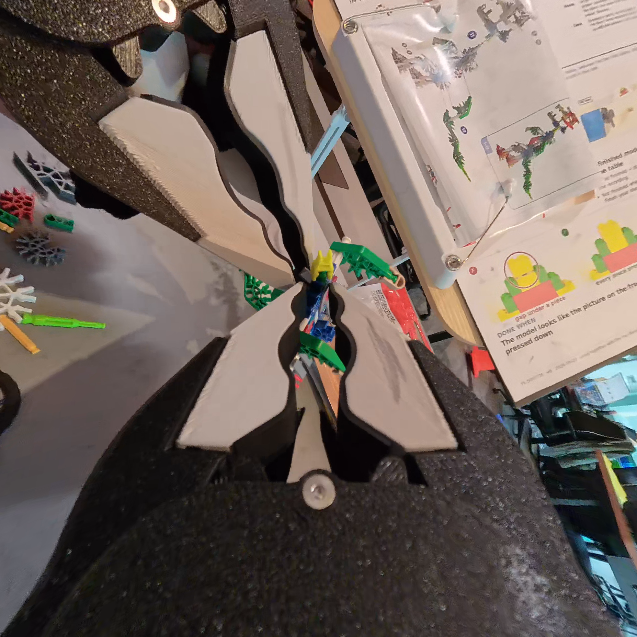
Ranking the green rod seen at (63, 321) and the yellow clip seen at (320, 265) by distance from the camera, which comes out farther?
Options: the yellow clip | the green rod
-> the green rod
Taking the spot at (247, 456) as the closer one, how much farther is the spot at (444, 355)?
Options: 10943 millimetres | 5297 millimetres | 2564 millimetres | 22607 millimetres
-> 2564 millimetres
From the viewpoint of this shot, is the spot at (148, 187) under 40 millimetres away?
Options: No | Yes
-> No
What distance is the spot at (601, 498) from the camera at?
Options: 1622 millimetres | 2594 millimetres
-> 1622 millimetres
Depth comparison between the white connector seen at (6, 293) and the spot at (148, 60): which is farther?
Options: the white connector seen at (6, 293) | the spot at (148, 60)
-> the white connector seen at (6, 293)
Depth check: which is nearer the camera, the spot at (343, 610) or the spot at (595, 500)?
Options: the spot at (595, 500) | the spot at (343, 610)
-> the spot at (343, 610)
How far apart, point to point, are the spot at (247, 456) and the spot at (595, 500)?
Options: 2490 millimetres | 3786 millimetres | 1638 millimetres | 1077 millimetres
-> 2490 millimetres
Can you estimate how far the white connector seen at (6, 293) is from the green rod seen at (63, 321)?
Options: 76 millimetres | 29 millimetres | 47 millimetres | 18 millimetres
-> 29 millimetres
